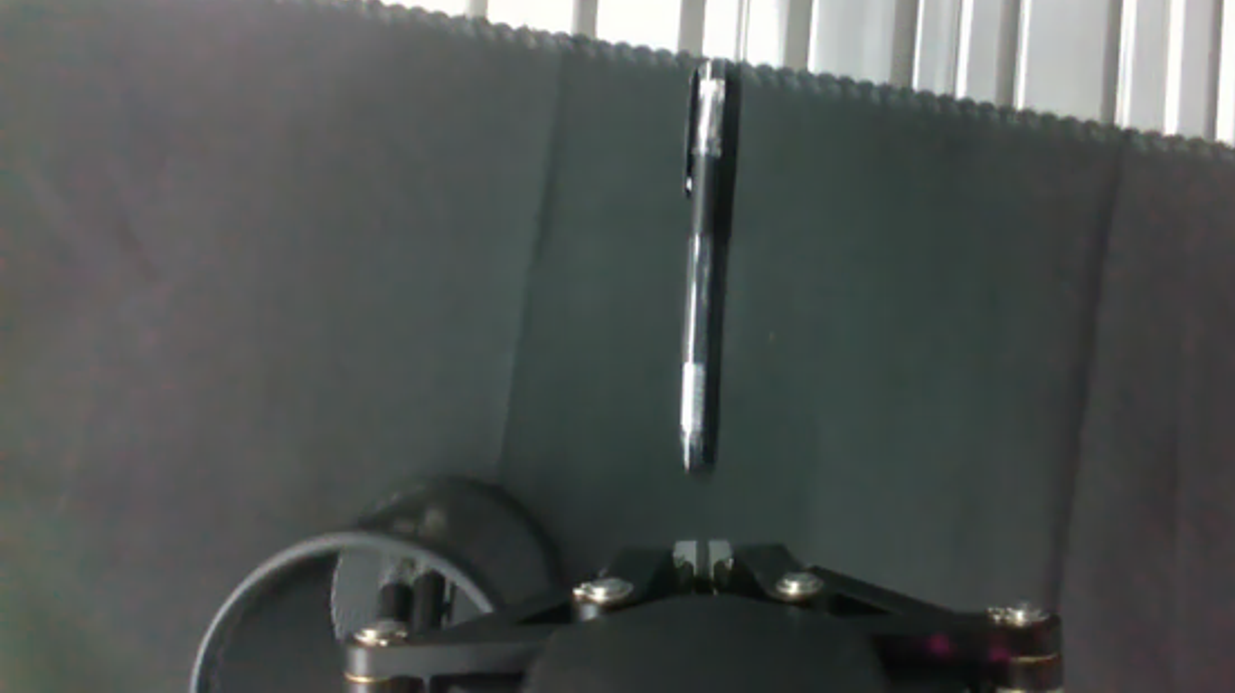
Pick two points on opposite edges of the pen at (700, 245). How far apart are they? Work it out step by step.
Actual size ≈ 14.9 cm
Edges: (692, 470), (708, 61)
Apparent size = √((708 - 692)² + (470 - 61)²) = 409 px
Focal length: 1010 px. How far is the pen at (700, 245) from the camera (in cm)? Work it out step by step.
Distance from the camera = focal length · actual size / apparent size = 1010 · 14.9 / 409 = 36.8 cm
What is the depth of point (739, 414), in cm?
36.8
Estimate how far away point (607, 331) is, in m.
0.368
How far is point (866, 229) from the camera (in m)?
0.374
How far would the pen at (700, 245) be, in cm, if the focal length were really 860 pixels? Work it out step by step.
Distance from the camera = focal length · actual size / apparent size = 860 · 14.9 / 409 = 31.3 cm
